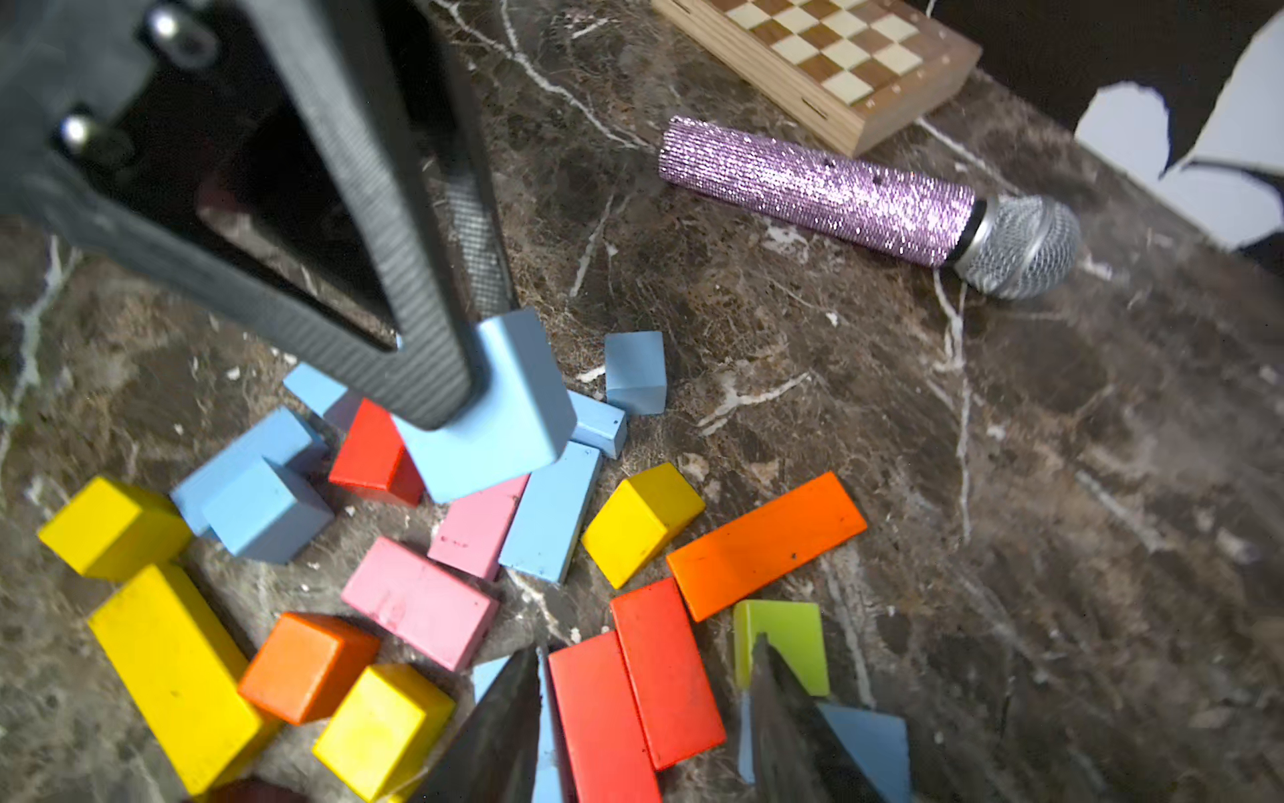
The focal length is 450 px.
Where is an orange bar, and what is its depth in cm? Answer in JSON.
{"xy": [804, 522], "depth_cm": 20.5}
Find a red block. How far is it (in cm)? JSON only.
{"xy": [679, 715], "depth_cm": 17.5}
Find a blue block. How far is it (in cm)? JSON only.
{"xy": [542, 539], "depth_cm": 20.1}
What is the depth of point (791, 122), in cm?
34.0
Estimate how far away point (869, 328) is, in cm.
26.5
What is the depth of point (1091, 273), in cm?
28.0
